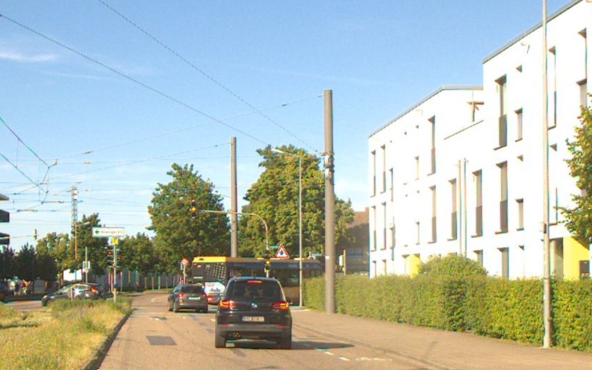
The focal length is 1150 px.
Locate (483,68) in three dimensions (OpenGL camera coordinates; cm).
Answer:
(685, 401, -4304)

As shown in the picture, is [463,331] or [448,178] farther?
[448,178]

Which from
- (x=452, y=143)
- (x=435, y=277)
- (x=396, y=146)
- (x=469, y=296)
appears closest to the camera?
(x=469, y=296)

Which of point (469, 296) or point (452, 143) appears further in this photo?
point (452, 143)

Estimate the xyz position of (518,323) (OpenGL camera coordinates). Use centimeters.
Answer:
(538, -321, -2815)

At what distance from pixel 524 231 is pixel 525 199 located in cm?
100

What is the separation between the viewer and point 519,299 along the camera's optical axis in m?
27.8

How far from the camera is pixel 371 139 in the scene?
210 feet

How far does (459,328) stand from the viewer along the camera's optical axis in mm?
33763

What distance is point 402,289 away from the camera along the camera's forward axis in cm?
3976

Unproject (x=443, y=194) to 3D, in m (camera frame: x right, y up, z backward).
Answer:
(6.15, -0.40, -48.93)

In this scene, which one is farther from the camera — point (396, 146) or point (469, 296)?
point (396, 146)

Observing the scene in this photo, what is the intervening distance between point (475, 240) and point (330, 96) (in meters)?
13.0

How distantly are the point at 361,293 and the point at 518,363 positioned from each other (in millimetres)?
27338

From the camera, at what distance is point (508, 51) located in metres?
40.3

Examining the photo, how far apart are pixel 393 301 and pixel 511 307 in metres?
13.0

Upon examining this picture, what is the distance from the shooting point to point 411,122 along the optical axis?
54619 mm

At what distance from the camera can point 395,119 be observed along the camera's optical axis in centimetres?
5758

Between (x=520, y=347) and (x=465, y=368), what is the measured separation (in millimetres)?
5279

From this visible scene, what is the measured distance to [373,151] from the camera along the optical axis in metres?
63.5

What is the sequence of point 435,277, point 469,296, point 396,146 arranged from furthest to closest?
1. point 396,146
2. point 435,277
3. point 469,296

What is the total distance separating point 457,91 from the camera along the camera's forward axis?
4894 cm

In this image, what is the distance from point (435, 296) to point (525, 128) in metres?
6.79
